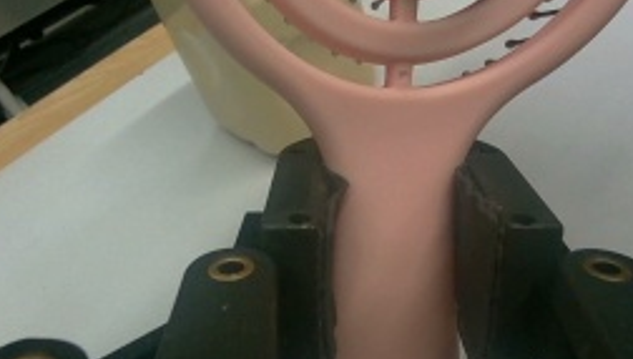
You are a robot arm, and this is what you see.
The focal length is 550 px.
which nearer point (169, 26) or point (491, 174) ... point (491, 174)
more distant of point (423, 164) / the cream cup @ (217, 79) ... cream cup @ (217, 79)
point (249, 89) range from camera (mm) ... 267
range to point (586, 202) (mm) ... 236
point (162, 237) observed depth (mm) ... 287
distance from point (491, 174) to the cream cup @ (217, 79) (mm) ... 215
